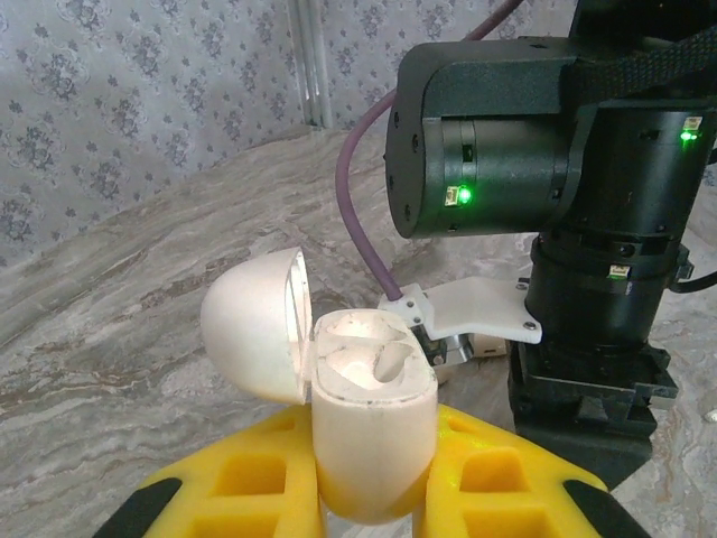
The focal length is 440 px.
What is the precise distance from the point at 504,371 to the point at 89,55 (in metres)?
0.582

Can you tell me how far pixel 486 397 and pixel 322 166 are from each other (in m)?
0.447

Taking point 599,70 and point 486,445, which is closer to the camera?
point 486,445

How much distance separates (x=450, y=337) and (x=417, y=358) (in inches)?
5.90

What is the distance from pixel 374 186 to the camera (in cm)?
58.7

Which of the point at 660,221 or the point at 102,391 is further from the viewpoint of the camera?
the point at 102,391

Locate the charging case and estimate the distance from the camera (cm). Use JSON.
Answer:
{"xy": [371, 426], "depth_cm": 6.1}

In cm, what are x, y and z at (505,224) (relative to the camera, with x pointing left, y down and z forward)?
(-5.3, -1.7, 16.3)

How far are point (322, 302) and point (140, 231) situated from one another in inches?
10.85

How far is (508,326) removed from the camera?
0.675ft

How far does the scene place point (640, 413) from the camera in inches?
7.63

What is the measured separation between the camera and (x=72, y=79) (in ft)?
1.684

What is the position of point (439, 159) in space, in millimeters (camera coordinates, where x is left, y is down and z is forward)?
(-25, -36, 145)

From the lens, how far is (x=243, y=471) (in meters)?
0.069

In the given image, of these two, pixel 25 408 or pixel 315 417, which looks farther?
pixel 25 408

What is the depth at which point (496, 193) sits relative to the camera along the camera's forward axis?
0.498 ft

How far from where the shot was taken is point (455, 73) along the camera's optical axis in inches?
5.45

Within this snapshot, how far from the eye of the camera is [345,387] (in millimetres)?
65
